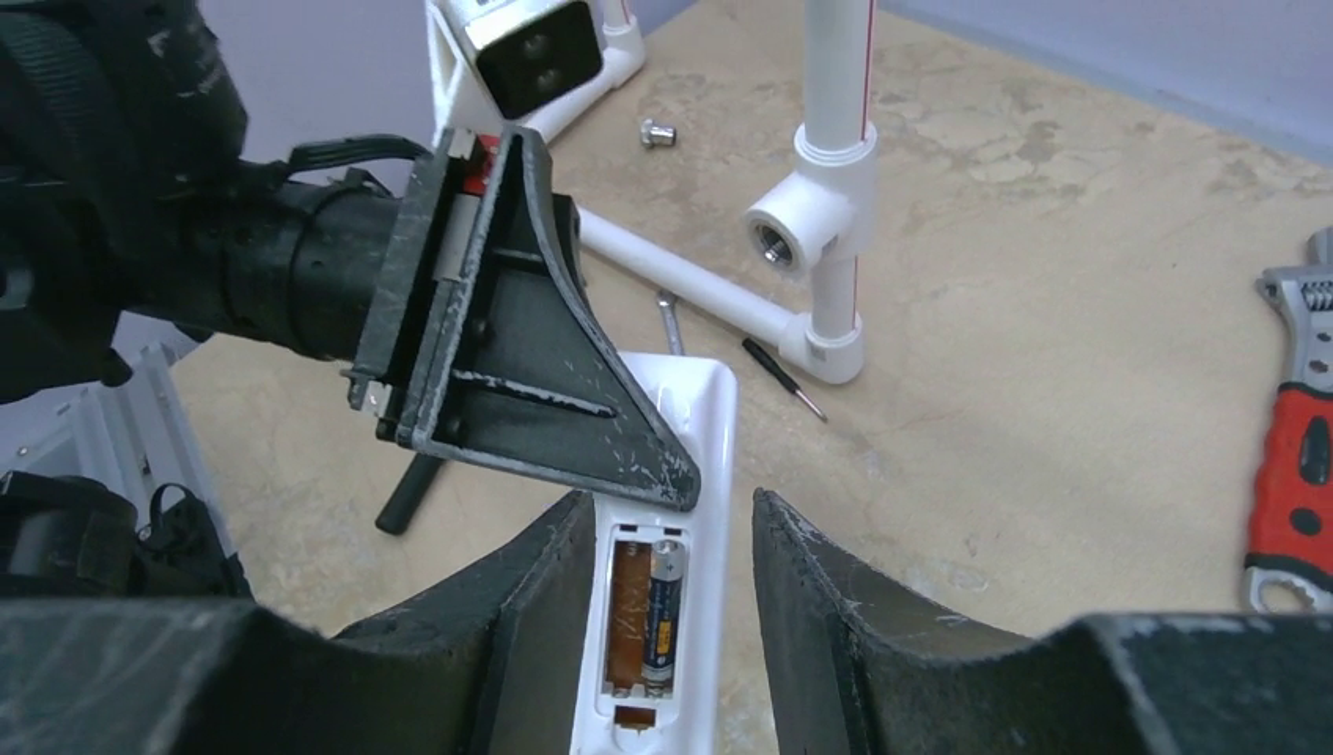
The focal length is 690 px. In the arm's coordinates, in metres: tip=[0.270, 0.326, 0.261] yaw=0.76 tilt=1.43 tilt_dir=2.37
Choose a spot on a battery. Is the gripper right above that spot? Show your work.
Battery: at (668, 551)
Spot straight below the gripper: (732, 612)
Error right in the image: about -0.017 m
Error up in the image: about 0.014 m
Image right, in the arm's axes = (cos(yaw), sin(yaw)) = (cos(0.76), sin(0.76)) = (0.725, 0.689)
Image up, in the arm's axes = (-sin(yaw), cos(yaw)) = (-0.689, 0.725)
Move = error right * image right + error up * image up = -0.017 * (0.725, 0.689) + 0.014 * (-0.689, 0.725) = (-0.022, -0.002) m
Target = tip + move = (0.270, 0.326) + (-0.022, -0.002) = (0.248, 0.324) m
Length of the move = sqrt((-0.022)^2 + (-0.002)^2) = 0.022 m
Lined up (within 0.02 m)? 0.022 >= 0.02, so no
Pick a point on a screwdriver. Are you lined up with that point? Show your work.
Screwdriver: at (752, 346)
Spot straight below the gripper: (732, 612)
Error right in the image: about -0.004 m
Error up in the image: about 0.219 m
Image right, in the arm's axes = (cos(yaw), sin(yaw)) = (cos(0.76), sin(0.76)) = (0.725, 0.689)
Image up, in the arm's axes = (-sin(yaw), cos(yaw)) = (-0.689, 0.725)
Move = error right * image right + error up * image up = -0.004 * (0.725, 0.689) + 0.219 * (-0.689, 0.725) = (-0.154, 0.156) m
Target = tip + move = (0.270, 0.326) + (-0.154, 0.156) = (0.116, 0.482) m
Length of the move = sqrt((-0.154)^2 + 0.156^2) = 0.219 m
Lined up (within 0.02 m)? 0.219 >= 0.02, so no
